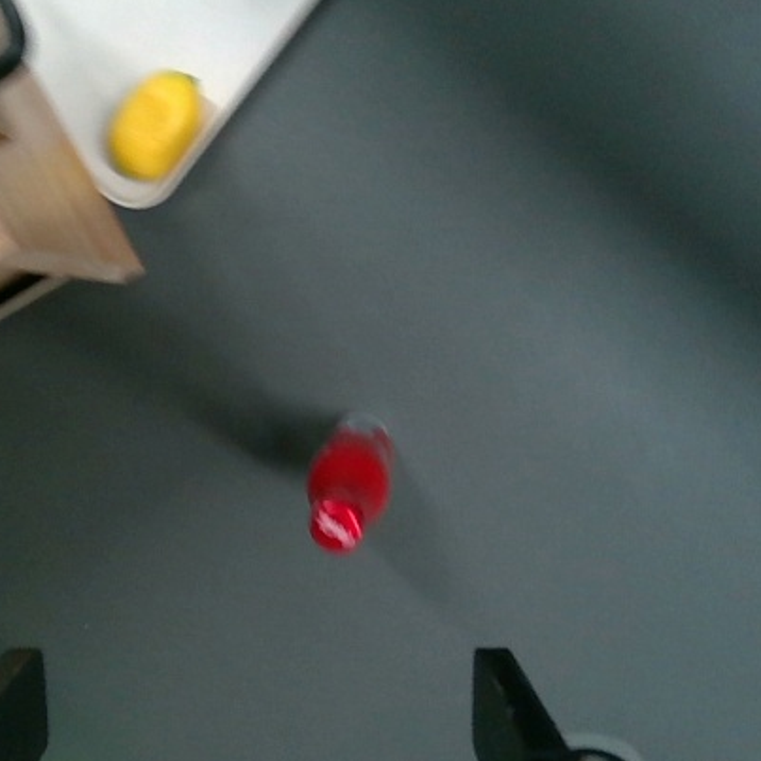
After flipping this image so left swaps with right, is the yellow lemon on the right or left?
Right.

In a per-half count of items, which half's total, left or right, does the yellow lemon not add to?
Right.

